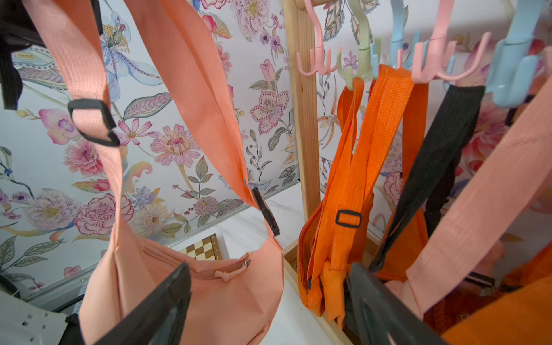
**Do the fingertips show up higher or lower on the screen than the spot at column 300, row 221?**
lower

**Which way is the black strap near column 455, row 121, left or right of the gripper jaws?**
right

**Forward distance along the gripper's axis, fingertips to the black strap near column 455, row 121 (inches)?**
4.7 inches

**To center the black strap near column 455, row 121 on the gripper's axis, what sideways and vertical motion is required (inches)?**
right 6.8 inches / up 1.6 inches

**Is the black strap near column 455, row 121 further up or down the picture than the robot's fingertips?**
up

